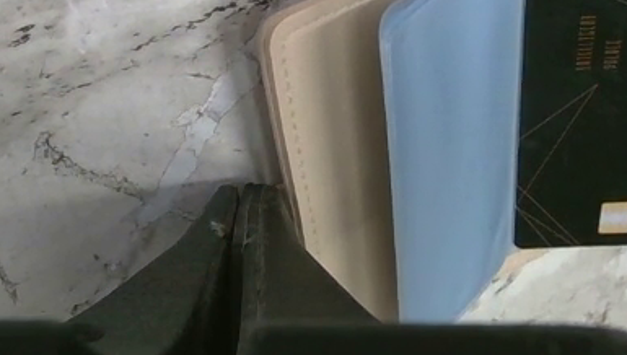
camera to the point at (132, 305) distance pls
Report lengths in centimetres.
~8.4 centimetres.

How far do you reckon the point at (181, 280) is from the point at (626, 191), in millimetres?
~134 millimetres.

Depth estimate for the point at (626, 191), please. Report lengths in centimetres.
~18.5 centimetres.

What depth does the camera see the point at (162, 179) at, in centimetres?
~14.2 centimetres.

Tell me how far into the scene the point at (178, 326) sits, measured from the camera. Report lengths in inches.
~3.0 inches.

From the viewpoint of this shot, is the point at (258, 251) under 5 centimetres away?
No.

